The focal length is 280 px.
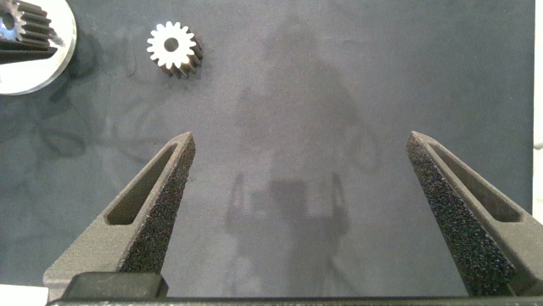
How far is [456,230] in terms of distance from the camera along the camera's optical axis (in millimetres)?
90

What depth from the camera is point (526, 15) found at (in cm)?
31.9

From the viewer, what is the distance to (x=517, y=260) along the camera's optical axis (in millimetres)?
68

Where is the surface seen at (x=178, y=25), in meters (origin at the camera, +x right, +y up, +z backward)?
(-0.100, 0.131, -0.282)

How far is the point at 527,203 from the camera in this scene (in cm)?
30.4

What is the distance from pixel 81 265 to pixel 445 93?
35.6 cm

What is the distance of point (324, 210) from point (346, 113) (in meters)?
0.11

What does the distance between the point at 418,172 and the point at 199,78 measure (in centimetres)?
25.8

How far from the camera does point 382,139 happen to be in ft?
1.01

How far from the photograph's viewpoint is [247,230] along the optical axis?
29.8 centimetres

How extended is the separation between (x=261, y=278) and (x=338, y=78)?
9.25 inches

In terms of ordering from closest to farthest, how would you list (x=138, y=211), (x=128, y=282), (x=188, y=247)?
(x=128, y=282) → (x=138, y=211) → (x=188, y=247)

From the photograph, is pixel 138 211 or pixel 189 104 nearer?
pixel 138 211

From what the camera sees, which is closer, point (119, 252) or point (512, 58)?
point (119, 252)

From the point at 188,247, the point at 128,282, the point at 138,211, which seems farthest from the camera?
the point at 188,247

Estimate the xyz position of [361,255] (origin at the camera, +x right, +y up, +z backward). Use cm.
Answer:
(9.3, -11.0, -29.8)

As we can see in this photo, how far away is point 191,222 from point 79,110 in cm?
17.7

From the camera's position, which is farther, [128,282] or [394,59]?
[394,59]

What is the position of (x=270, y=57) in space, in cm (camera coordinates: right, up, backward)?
(-0.6, 10.9, -31.2)

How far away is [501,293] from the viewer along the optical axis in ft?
0.24

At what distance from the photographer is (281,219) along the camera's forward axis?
0.982ft

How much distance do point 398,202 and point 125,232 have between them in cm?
28.9

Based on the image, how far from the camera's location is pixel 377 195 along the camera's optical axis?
0.30 meters
